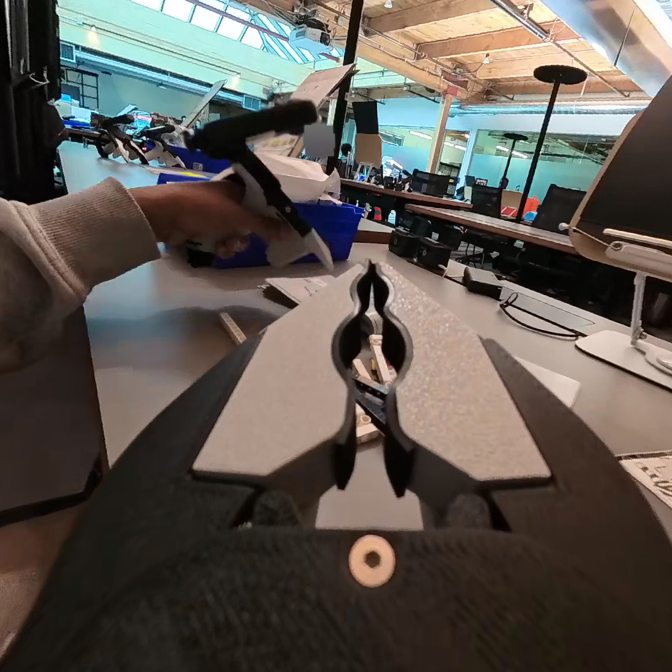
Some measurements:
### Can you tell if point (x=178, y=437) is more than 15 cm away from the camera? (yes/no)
No.

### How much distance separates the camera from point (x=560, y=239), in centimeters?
Approx. 189.7 cm.

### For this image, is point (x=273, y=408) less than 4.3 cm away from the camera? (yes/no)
No.

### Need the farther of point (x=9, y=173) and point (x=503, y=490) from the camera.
Point (x=9, y=173).

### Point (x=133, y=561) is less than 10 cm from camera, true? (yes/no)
Yes.

